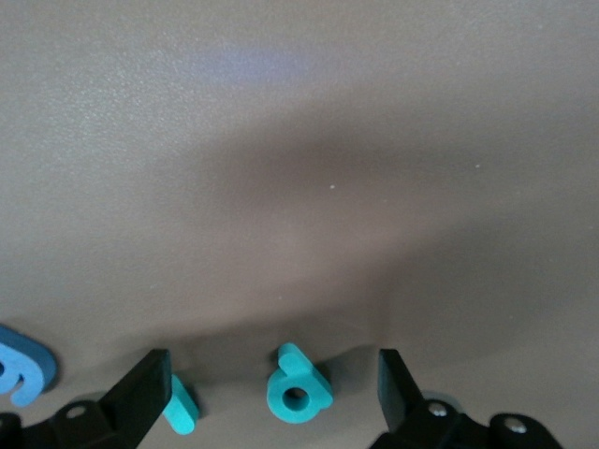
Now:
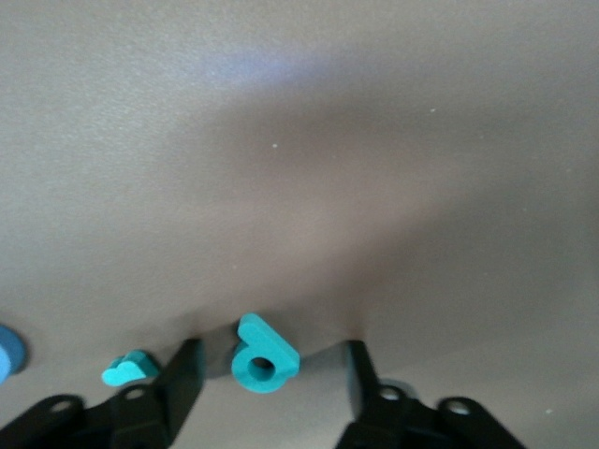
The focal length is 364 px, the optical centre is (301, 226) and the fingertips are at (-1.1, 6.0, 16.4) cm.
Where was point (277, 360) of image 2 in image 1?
[312, 390]
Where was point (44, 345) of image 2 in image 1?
[74, 361]
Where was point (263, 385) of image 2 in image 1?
[297, 415]
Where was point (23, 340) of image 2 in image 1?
[55, 356]
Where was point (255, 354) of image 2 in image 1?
[292, 384]
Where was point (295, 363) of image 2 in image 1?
[328, 394]
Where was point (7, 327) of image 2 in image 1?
[39, 343]
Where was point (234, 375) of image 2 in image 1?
[269, 406]
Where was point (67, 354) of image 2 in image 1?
[99, 372]
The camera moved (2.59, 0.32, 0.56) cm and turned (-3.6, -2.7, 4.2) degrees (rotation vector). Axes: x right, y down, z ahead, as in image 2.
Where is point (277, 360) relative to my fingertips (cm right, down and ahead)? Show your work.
Same point in image 1: (312, 390)
Lens distortion: small
Without the rotation = (312, 390) rotated by (3.6, 2.7, -4.2) degrees = (340, 362)
Disparity in x = 340 − 277 = 63 px
Pixels from centre = 340 − 301 = 39 px
Depth = (focal length × move right − pixels from centre × move ahead) / disparity = (364 × 2.59 − 39 × 0.56) / 63 = (942.76 − 21.84) / 63 = 920.92 / 63 = 14.6 cm
Right of the camera = (x − centre x) × depth / focal length = (277 − 301) × 14.6 / 364 = -1.0 cm
Down from the camera = (y − centre y) × depth / focal length = (360 − 226) × 14.6 / 364 = 5.4 cm
Offset = (right, down, depth) − fingertips = (-1.0, 5.4, 14.6) − (-1.1, 6.0, 16.4) = (0.1, -0.6, -1.8) cm
Between the fingers? yes
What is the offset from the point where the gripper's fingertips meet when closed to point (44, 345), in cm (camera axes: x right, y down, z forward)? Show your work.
Same point in image 1: (74, 361)
Lens distortion: small
Without the rotation = (74, 361) rotated by (3.6, 2.7, -4.2) degrees = (111, 347)
Disparity in x = 111 − 44 = 67 px
Pixels from centre = 111 − 301 = -190 px
Depth = (focal length × move right − pixels from centre × move ahead) / disparity = (364 × 2.59 − (-190) × 0.56) / 67 = (942.76 − (-106.4)) / 67 = 1049.16 / 67 = 15.7 cm
Right of the camera ≈ -11.3 cm
Down from the camera ≈ 5.2 cm
Offset = (right, down, depth) − fingertips = (-11.3, 5.2, 15.7) − (-1.1, 6.0, 16.4) = (-10.2, -0.8, -0.7) cm
Between the fingers? no
